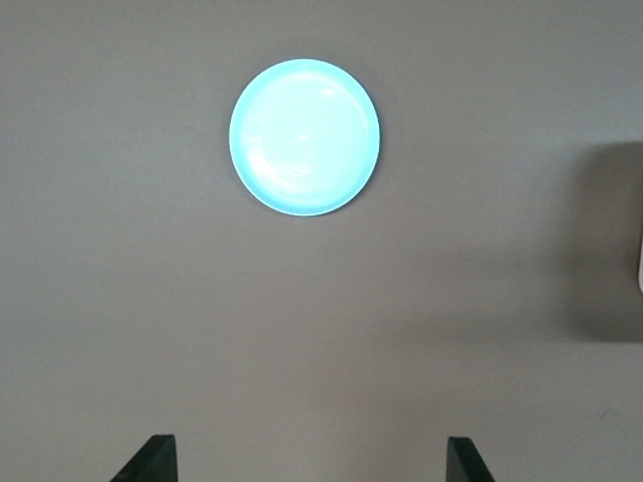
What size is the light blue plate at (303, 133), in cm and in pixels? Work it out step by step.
Physical size ≈ 18.5 cm
Edge pixels: (304, 59), (304, 214)
Apparent size = 214 − 59 = 155 px
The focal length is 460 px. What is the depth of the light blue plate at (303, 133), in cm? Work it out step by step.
Depth = focal length × physical size / apparent size = 460 × 18.5 / 155 = 54.9 cm
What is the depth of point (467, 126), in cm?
56.9
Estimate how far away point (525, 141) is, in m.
0.569
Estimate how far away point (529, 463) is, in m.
0.650
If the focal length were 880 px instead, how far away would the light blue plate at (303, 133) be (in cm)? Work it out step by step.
Depth = focal length × physical size / apparent size = 880 × 18.5 / 155 = 105.0 cm
